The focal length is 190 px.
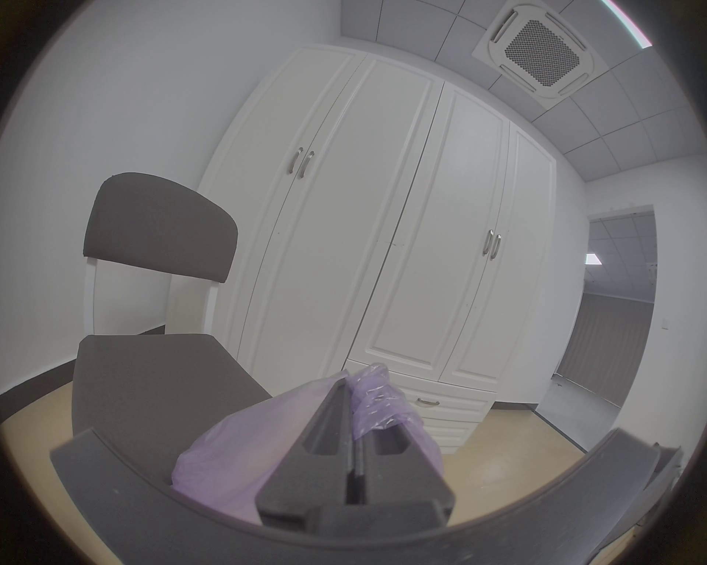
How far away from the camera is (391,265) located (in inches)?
25.53

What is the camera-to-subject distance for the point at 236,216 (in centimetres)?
60.7

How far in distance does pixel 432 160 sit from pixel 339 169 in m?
0.357

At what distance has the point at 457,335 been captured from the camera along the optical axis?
0.686 m

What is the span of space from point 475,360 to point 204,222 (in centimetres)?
107.1

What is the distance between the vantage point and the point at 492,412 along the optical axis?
4.241ft

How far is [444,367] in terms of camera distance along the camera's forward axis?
2.280 feet

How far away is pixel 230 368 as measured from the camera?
0.380 m

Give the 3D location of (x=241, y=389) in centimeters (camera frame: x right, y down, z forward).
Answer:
(-23.4, 22.2, 33.3)

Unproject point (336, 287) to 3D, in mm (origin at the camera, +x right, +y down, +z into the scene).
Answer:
(-57, 14, 646)

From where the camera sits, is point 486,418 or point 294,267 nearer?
point 294,267

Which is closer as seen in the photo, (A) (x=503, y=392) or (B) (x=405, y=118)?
(B) (x=405, y=118)

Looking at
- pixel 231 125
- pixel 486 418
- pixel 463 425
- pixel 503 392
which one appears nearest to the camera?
pixel 231 125

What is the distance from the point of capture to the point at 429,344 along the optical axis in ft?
2.239

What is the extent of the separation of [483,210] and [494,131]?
45.4 centimetres

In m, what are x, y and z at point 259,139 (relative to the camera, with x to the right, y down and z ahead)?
(-0.361, -0.555, 0.584)

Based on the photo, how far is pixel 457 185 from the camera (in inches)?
24.93

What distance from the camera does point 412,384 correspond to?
2.255 ft

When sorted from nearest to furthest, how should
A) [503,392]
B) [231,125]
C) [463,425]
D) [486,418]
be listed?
[231,125] < [463,425] < [486,418] < [503,392]

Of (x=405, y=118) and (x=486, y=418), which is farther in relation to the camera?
(x=486, y=418)

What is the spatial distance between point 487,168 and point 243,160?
993mm

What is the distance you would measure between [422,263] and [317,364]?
1.738 ft

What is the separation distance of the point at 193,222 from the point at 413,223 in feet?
2.171
